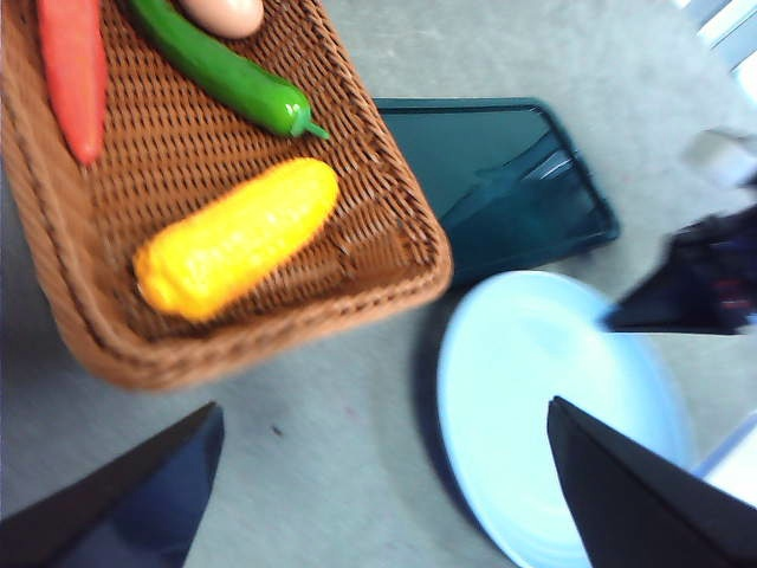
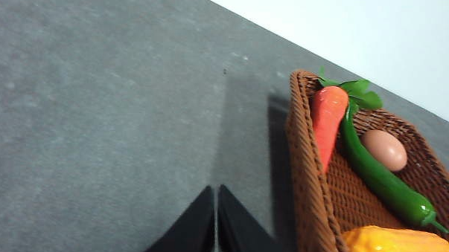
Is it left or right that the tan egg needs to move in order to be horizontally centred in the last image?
left
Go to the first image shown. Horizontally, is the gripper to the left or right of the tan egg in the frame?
right
